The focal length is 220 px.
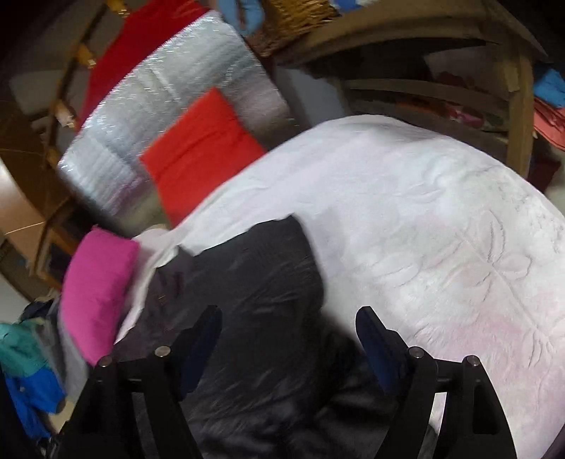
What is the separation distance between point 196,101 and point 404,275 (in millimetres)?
824

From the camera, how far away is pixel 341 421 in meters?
0.111

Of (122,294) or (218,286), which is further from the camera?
(122,294)

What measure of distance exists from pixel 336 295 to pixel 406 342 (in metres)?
0.085

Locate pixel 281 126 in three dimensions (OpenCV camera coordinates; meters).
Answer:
(-0.019, -0.477, 0.761)

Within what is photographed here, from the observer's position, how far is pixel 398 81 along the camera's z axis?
42.9 cm

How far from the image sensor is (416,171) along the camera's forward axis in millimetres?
241

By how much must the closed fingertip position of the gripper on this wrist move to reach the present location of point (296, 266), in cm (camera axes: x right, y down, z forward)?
(0.8, -1.9, 7.1)

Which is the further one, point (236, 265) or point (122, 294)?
point (122, 294)

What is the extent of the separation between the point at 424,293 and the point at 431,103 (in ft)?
2.172

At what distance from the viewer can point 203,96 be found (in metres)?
0.602

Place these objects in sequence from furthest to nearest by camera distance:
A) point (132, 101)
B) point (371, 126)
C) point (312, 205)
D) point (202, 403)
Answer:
point (132, 101)
point (371, 126)
point (312, 205)
point (202, 403)

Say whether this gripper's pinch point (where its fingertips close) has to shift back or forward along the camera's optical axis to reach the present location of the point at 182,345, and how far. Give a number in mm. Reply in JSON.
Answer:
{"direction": "back", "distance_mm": 53}

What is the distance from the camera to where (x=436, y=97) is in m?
0.360

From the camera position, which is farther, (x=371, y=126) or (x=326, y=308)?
(x=371, y=126)

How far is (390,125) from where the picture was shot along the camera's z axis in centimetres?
33.6

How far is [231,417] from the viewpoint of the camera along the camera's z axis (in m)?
0.148

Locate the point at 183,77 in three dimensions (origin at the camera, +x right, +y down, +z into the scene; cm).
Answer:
(-37.3, -61.9, 53.8)

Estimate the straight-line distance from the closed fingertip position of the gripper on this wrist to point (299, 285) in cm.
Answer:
5.8

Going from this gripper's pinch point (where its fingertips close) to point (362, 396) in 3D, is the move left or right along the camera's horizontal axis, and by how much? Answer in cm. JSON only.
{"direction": "right", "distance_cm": 5.0}

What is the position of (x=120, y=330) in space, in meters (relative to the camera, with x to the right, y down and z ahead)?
(-0.418, 0.208, 0.401)

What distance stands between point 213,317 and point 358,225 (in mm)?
198

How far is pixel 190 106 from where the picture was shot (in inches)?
24.12

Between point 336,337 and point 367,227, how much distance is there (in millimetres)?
137

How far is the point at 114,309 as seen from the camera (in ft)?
1.253

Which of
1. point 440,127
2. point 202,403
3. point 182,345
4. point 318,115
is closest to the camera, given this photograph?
point 182,345

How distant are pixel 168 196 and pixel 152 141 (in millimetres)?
279
